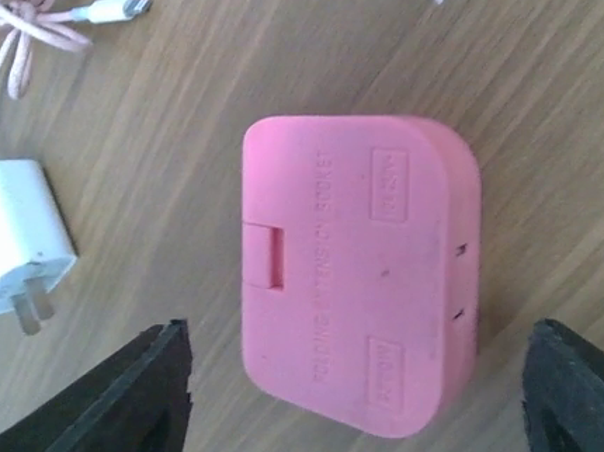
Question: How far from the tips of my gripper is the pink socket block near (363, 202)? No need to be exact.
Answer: Approx. 1in

